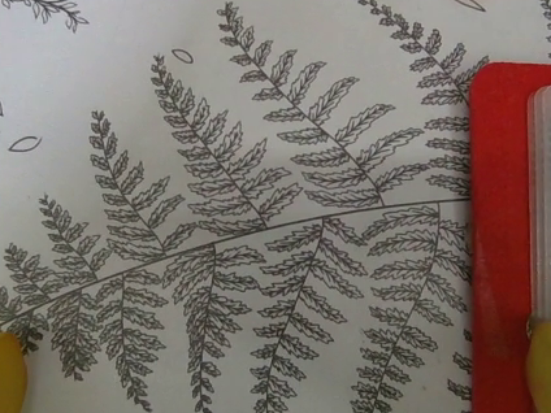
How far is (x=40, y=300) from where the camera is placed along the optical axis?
10.3 cm

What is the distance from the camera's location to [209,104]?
0.109 m

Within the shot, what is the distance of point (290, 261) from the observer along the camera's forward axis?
10.5cm

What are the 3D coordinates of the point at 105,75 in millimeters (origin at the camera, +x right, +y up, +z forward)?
(-38, 29, 109)

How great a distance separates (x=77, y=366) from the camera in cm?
10.2

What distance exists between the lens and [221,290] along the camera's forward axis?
4.10 inches

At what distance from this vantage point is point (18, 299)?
103 mm

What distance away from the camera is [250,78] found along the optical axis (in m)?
0.110

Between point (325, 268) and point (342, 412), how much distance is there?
2.8cm

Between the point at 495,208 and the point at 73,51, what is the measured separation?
0.318 ft

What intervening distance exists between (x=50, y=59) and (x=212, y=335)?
0.230 feet

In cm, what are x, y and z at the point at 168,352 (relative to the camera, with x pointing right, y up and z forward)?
(-2.1, -2.9, 10.3)

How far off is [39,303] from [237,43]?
69mm

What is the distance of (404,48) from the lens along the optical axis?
111 millimetres

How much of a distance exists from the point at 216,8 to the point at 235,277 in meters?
0.060

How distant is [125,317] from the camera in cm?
10.3

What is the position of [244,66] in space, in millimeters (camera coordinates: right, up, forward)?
(-7, 31, 110)
